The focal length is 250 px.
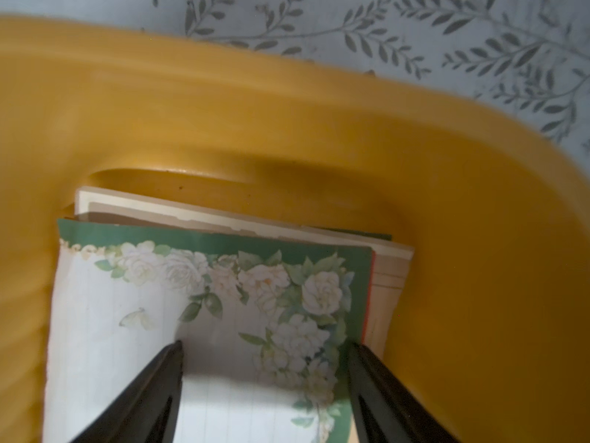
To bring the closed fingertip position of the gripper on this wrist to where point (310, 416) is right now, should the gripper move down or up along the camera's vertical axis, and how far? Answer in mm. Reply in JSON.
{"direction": "down", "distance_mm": 22}

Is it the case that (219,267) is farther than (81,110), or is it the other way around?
(219,267)

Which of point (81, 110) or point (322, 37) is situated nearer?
point (81, 110)

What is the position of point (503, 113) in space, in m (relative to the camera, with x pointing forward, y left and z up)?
(0.118, -0.090, 0.044)

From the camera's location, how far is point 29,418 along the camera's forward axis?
8.2cm

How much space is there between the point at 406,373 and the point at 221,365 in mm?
70

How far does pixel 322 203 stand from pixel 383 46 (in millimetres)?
69

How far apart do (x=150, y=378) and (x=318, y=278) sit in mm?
60

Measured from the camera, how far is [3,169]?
5.7 centimetres

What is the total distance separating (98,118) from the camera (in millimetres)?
63

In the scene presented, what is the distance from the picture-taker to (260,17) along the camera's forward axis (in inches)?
3.97

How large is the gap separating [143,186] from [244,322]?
61 mm

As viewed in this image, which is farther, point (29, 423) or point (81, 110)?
point (29, 423)

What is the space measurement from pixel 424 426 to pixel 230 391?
6.6 cm

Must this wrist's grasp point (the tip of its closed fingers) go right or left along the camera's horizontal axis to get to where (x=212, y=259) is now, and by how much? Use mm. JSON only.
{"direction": "left", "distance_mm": 20}

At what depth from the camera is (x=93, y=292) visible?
0.084 m

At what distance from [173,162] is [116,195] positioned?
0.87 inches

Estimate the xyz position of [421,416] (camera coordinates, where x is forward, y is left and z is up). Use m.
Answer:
(0.068, -0.032, -0.046)

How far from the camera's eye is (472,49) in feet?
0.371

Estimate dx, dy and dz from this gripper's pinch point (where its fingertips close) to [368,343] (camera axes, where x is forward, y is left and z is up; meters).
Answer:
(0.008, -0.038, 0.004)

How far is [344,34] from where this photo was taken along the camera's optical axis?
0.347ft

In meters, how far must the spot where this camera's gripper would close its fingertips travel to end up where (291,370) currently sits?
0.009

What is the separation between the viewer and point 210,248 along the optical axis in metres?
0.087

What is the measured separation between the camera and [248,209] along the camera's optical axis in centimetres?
9.4

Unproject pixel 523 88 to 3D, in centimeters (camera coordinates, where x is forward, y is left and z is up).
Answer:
(11.8, -9.8, 5.4)
